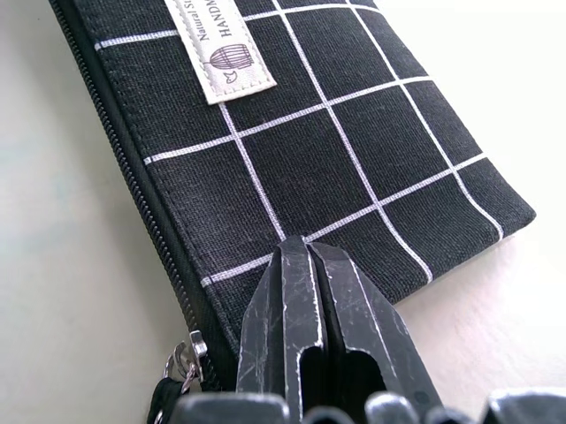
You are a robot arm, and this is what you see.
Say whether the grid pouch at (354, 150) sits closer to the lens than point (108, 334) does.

No.

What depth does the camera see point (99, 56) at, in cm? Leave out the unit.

11

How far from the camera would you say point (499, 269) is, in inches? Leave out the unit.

6

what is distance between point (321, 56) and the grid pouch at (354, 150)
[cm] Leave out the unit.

4

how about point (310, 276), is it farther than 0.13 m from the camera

No.

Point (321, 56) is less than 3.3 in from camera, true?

No.

